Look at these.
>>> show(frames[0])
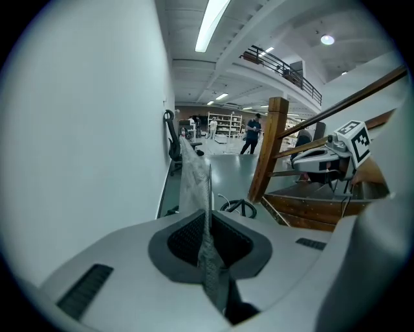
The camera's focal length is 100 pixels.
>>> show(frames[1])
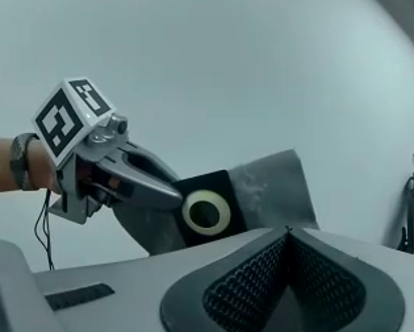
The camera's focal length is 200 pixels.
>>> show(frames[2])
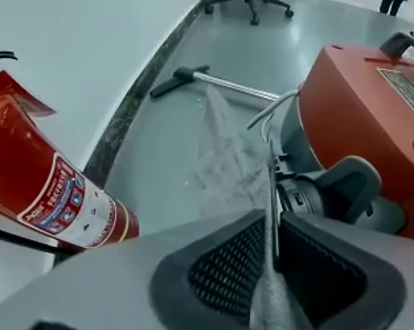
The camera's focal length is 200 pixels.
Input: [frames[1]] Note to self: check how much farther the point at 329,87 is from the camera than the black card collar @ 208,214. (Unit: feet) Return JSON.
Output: {"result_ft": 1.5}
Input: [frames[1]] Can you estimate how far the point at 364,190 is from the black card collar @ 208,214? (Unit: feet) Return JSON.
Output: {"result_ft": 3.6}
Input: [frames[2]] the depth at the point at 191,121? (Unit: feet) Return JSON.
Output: {"result_ft": 2.2}
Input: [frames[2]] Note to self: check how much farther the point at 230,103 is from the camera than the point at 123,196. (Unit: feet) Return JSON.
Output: {"result_ft": 0.4}
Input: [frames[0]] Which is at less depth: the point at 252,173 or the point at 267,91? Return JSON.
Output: {"result": "point at 252,173"}
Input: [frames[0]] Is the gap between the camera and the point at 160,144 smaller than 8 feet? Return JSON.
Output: {"result": true}
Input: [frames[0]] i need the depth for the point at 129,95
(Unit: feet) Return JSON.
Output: {"result_ft": 1.4}
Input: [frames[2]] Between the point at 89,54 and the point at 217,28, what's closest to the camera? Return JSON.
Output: {"result": "point at 89,54"}
